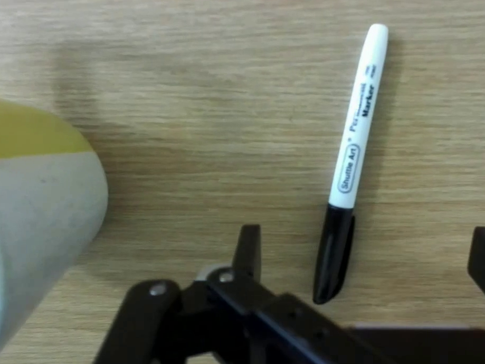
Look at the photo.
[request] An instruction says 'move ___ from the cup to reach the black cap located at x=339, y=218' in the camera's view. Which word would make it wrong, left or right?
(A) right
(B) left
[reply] (B)
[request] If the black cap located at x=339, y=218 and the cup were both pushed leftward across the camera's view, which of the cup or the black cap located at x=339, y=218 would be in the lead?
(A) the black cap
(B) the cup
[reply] (B)
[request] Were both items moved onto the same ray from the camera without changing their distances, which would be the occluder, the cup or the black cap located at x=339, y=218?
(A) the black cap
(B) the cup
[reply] (B)
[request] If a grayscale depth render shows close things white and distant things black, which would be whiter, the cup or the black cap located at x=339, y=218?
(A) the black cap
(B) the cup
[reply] (B)
